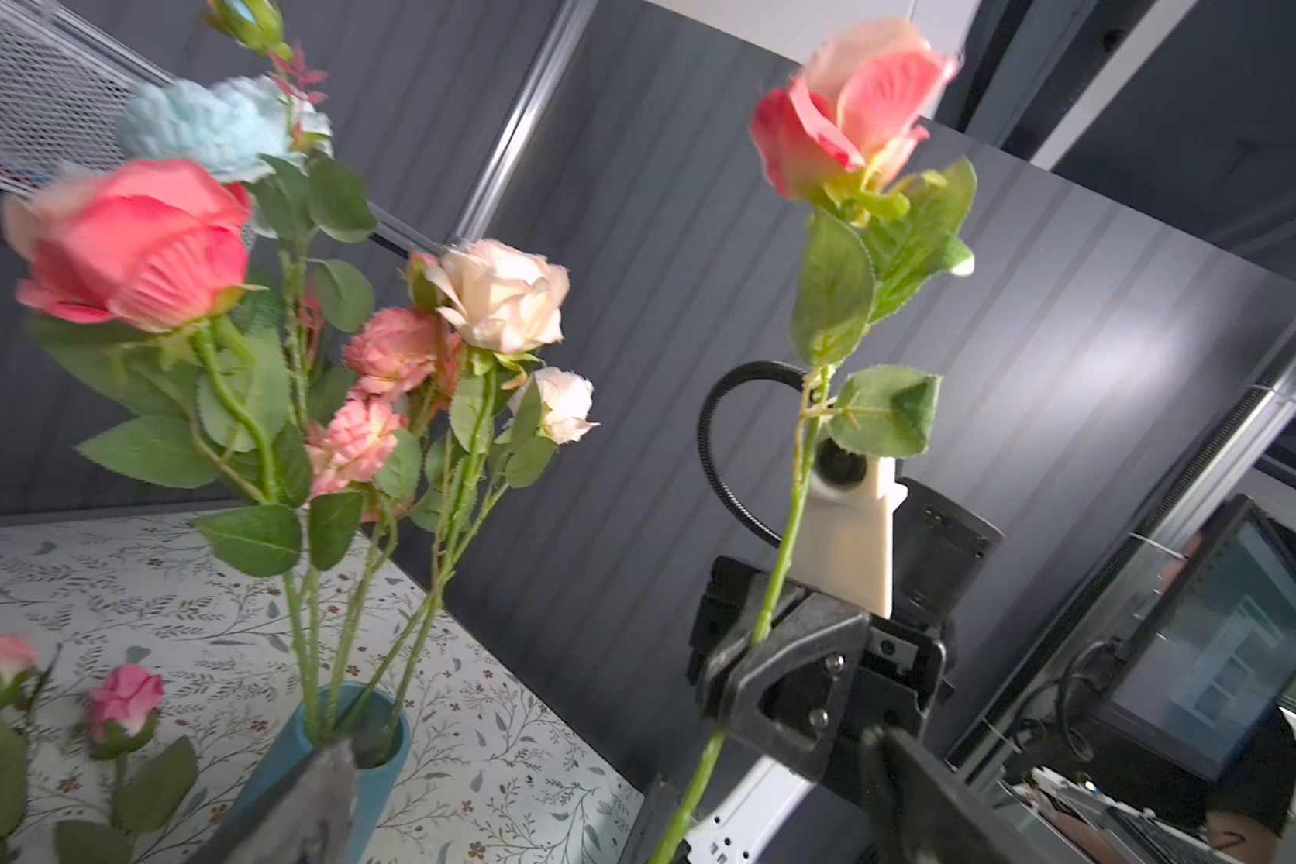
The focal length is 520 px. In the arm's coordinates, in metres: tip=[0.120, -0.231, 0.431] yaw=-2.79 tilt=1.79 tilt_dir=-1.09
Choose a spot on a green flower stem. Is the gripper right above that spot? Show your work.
Green flower stem: at (236, 408)
Going straight down, the gripper lands: below the picture
Gap right in the picture ~ -0.164 m
Gap up in the picture ~ 0.153 m
Picture right, in the arm's axes = (cos(yaw), sin(yaw)) = (cos(-2.79), sin(-2.79)) = (-0.939, -0.344)
Picture up, in the arm's axes = (-sin(yaw), cos(yaw)) = (0.344, -0.939)
Move = gap right * picture right + gap up * picture up = -0.164 * (-0.939, -0.344) + 0.153 * (0.344, -0.939) = (0.207, -0.087) m
Goal = tip + move = (0.120, -0.231) + (0.207, -0.087) = (0.327, -0.318) m
Length of the move = sqrt(0.207**2 + (-0.087)**2) = 0.225 m
Lined up (within 0.02 m)? 0.225 >= 0.02, so no
